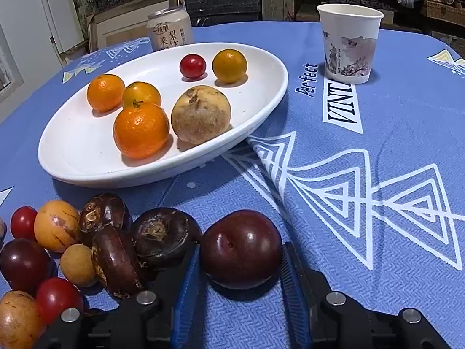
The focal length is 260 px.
Q1. Quick one: is the maroon ball near (241, 245) under 0.02 m wide? True or false?
A1. False.

Q2. Say the depth of the paper cup near (349, 26). I need it in metres.
A2. 0.207

Q3. How long would a straight line from the tan round fruit near (202, 113) to the white plate near (77, 150) be? I need it in metres.
A3. 0.148

Q4. Between the paper cup near (349, 26) and the maroon ball near (241, 245), how far is it? I need it in metres.
A4. 0.232

